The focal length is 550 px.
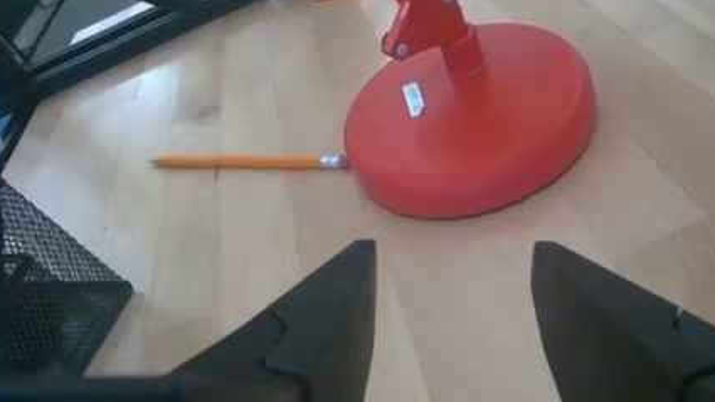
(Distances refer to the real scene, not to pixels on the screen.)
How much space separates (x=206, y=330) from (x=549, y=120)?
0.21 metres

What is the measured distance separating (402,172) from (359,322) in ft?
0.66

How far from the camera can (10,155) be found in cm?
58.0

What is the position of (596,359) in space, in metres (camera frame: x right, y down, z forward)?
(0.034, 0.023, 0.077)

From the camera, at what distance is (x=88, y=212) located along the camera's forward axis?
17.05 inches

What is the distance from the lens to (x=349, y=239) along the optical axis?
0.30 meters

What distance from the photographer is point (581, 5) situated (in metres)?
0.37

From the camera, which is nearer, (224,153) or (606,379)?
(606,379)

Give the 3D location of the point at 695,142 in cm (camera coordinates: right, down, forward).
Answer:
(16.3, -2.8, 25.0)

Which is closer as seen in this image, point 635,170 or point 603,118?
point 635,170

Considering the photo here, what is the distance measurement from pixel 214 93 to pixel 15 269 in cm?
24.0

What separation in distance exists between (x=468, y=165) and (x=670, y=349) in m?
0.21

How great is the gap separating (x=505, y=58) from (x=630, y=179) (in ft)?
0.34

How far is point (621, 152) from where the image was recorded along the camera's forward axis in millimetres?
264

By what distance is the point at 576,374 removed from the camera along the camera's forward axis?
3.35 inches

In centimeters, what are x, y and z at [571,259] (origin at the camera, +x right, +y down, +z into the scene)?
(3.6, 1.0, 9.1)

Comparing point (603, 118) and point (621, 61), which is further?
point (621, 61)

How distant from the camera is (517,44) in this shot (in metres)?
0.32

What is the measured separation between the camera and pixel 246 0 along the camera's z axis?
0.62 m

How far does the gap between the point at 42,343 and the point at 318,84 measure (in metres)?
0.25

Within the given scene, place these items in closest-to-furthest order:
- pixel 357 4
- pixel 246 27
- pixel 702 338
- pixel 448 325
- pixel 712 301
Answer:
pixel 702 338
pixel 712 301
pixel 448 325
pixel 357 4
pixel 246 27

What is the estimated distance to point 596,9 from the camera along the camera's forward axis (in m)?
0.36

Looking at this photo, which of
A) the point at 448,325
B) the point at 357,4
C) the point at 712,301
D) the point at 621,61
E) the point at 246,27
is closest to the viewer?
the point at 712,301
